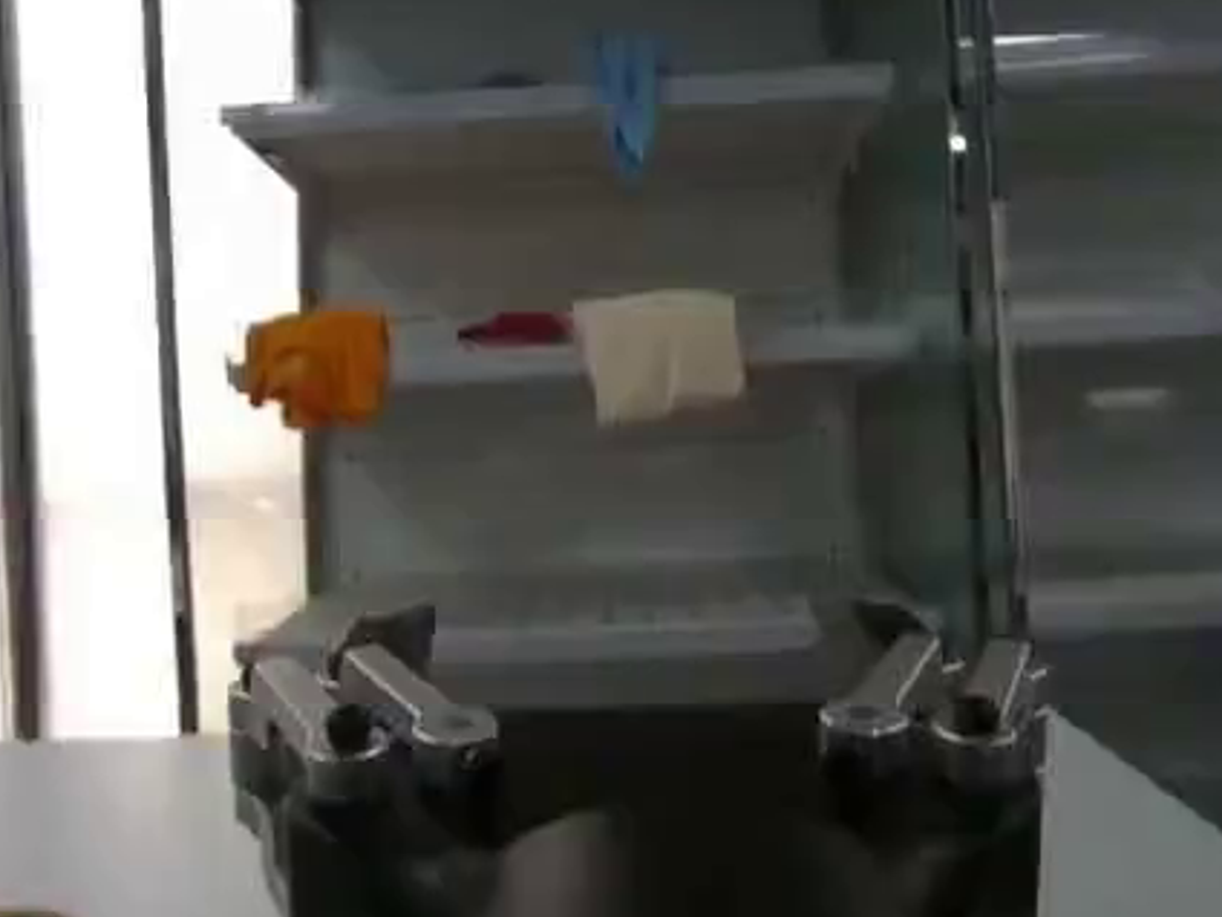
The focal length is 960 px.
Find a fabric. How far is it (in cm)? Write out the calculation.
Pixel: (658, 338)
Opposite edges: (586, 365), (740, 343)
Apparent span = √((740 − 586)² + (365 − 343)²) = 156 px
True span ≈ 19.5 cm
Depth = focal length × true span / apparent span = 960 × 19.5 / 156 = 120.0 cm
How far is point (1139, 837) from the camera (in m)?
0.456
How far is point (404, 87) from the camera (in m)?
1.646
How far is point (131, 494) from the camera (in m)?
1.851
